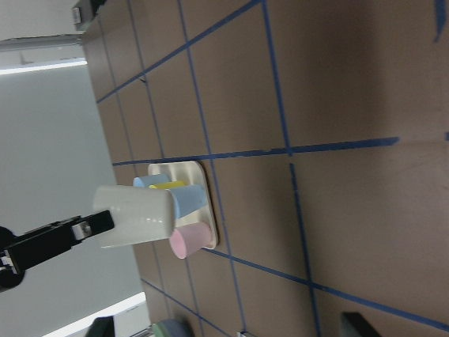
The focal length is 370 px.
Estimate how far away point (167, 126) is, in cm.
93.8
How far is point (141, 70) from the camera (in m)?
0.971
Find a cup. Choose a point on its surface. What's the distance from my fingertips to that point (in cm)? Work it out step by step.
Where the fingertips would meet: pixel (224, 322), depth ≈ 16.0 cm
Cup: pixel (188, 239), depth ≈ 84.6 cm
Ahead = object depth − fingertip depth = 84.6 − 16.0 = 68.6 cm
Right of the fingertips ≈ -3.3 cm
Down from the fingertips ≈ 5.6 cm
Total distance = √(ahead² + right² + down²) = √(68.6² + (-3.3)² + 5.6²) = 68.9 cm
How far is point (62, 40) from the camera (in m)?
1.332
